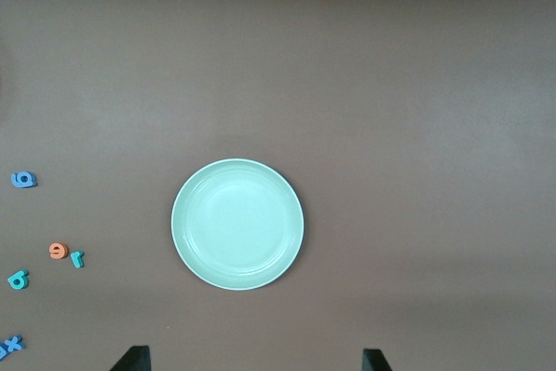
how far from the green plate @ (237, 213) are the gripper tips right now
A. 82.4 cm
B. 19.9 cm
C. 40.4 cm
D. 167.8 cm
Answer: C
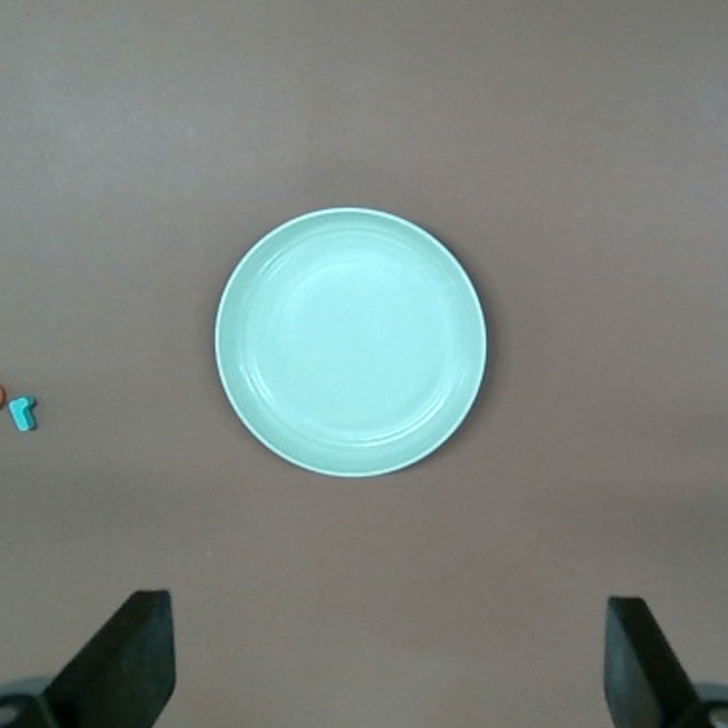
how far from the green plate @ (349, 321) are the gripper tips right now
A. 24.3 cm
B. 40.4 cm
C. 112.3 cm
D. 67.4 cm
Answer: B
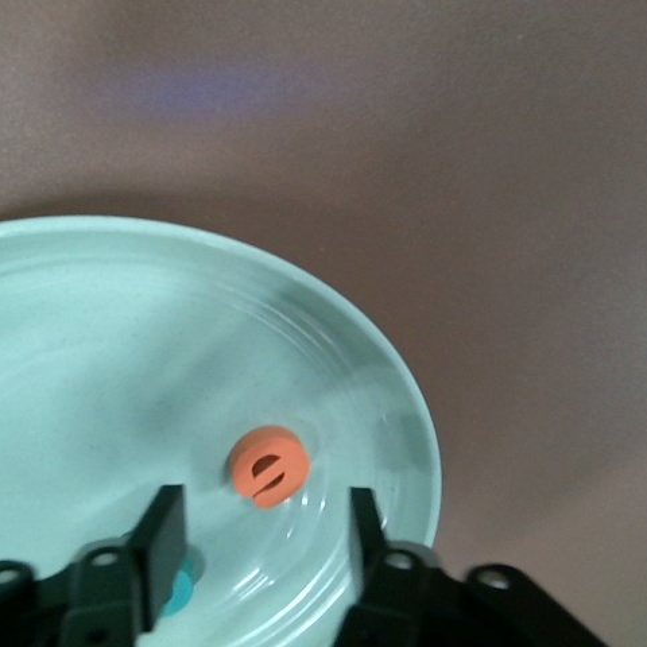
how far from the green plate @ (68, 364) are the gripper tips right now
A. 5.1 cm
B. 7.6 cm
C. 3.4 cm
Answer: B
